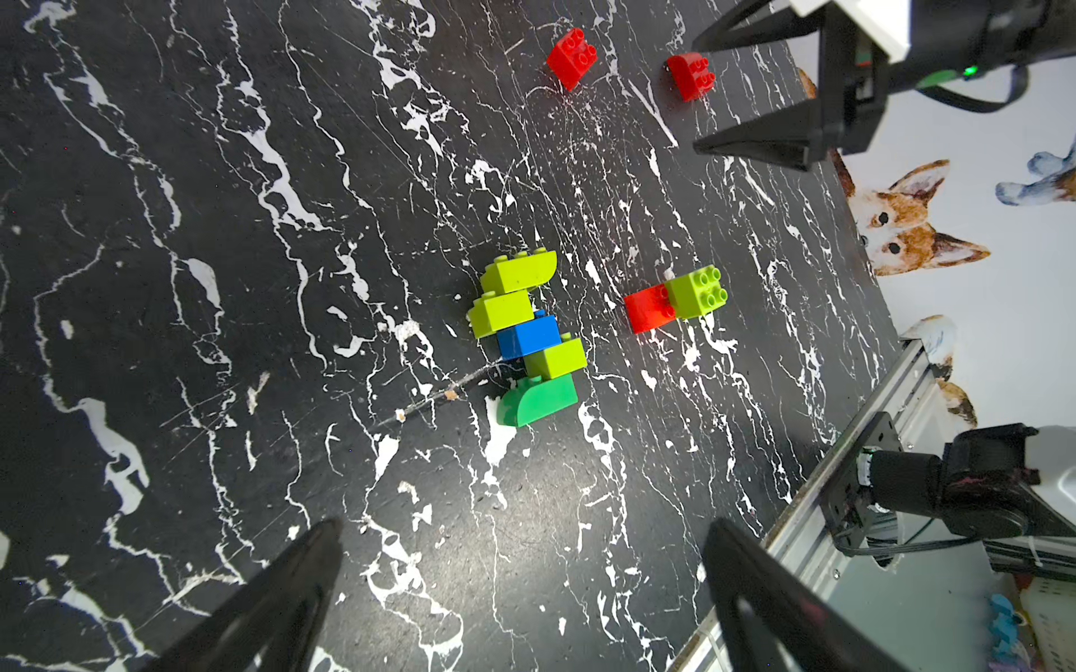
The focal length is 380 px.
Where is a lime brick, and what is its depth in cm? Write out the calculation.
Pixel: (524, 271)
Opposite edges: (480, 279), (556, 264)
Size in the image = √((556 − 480)² + (279 − 264)²) = 77 px
True size ≈ 5.2 cm
Depth = focal length × true size ÷ size in the image = 380 × 5.2 ÷ 77 = 25.7 cm
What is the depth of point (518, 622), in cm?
23.9
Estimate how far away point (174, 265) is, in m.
0.188
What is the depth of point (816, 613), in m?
0.067
